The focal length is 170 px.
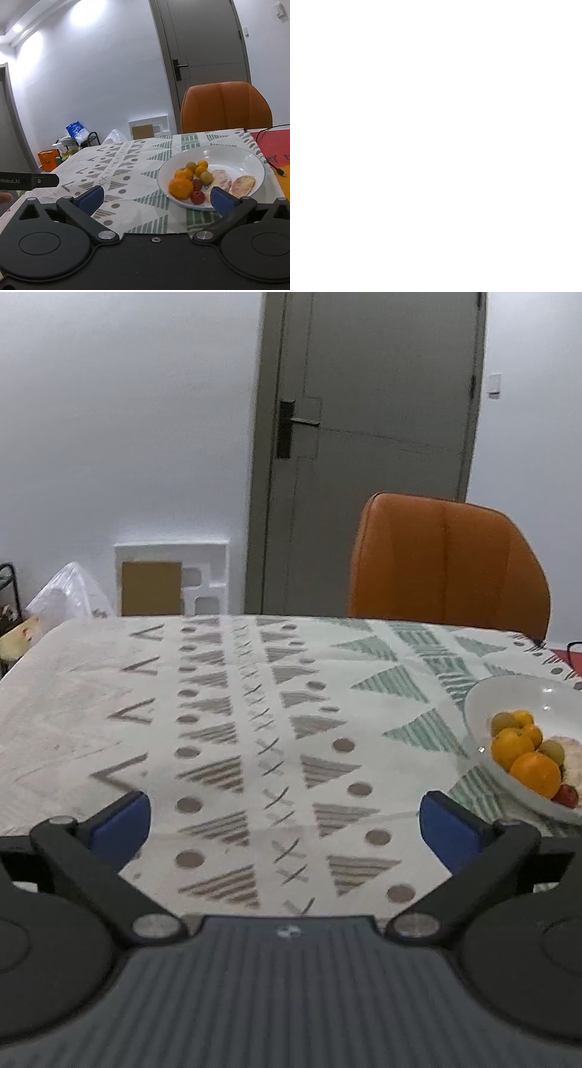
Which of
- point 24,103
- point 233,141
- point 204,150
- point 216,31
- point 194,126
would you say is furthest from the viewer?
point 24,103

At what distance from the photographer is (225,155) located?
13.51 inches

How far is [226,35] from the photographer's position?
1284 millimetres

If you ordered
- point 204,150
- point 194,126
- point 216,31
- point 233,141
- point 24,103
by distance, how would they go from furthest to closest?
point 24,103 > point 216,31 > point 194,126 > point 233,141 > point 204,150

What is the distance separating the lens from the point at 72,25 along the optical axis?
1594mm

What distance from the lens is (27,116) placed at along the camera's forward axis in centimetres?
231.3

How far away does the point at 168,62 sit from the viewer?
1.563 meters

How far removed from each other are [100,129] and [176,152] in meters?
1.753

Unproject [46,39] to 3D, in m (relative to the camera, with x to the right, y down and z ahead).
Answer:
(-1.465, -1.518, 1.737)

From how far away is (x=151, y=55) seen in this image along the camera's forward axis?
62.19 inches

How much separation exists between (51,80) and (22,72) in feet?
2.654

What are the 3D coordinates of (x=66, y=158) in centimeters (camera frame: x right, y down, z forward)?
(-108.9, 17.5, 210.9)

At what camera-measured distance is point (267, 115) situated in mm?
638

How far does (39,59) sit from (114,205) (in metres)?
2.607

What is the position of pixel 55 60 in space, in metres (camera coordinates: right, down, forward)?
(-1.257, -1.169, 1.840)

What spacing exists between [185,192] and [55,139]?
256.0 cm

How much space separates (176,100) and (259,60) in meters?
0.965

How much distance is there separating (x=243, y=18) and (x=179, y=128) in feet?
4.643

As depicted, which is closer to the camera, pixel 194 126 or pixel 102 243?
pixel 102 243

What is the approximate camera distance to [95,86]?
1.870m

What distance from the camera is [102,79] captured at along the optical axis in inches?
71.40

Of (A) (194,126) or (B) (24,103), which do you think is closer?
(A) (194,126)
